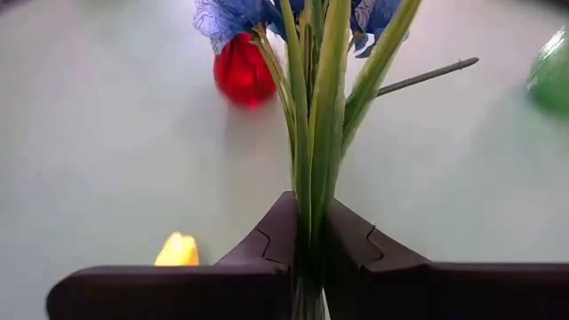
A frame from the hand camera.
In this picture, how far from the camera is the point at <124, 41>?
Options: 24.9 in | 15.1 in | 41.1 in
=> 15.1 in
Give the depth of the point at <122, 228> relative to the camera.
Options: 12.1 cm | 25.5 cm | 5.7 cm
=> 25.5 cm
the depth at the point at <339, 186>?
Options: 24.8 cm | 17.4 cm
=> 24.8 cm
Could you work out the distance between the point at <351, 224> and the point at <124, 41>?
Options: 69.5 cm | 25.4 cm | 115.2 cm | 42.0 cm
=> 42.0 cm
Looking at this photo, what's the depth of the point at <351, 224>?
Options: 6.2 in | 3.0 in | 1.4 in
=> 3.0 in
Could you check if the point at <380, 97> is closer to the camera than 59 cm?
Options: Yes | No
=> Yes
